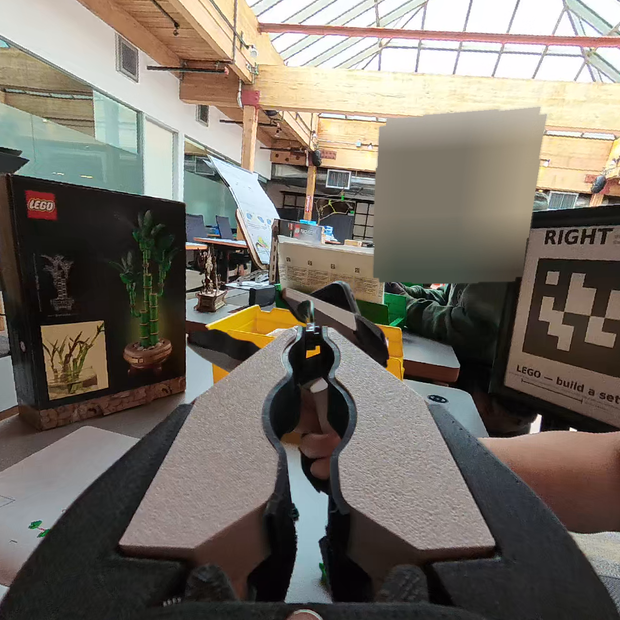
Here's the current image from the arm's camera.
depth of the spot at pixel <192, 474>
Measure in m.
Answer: Approx. 0.073 meters
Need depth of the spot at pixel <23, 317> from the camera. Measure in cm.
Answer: Approx. 40.4 centimeters
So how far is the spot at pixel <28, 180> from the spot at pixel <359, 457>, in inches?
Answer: Approx. 17.5 inches
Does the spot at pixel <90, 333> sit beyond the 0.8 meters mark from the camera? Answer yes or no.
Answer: No
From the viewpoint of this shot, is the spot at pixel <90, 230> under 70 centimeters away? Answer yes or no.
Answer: Yes
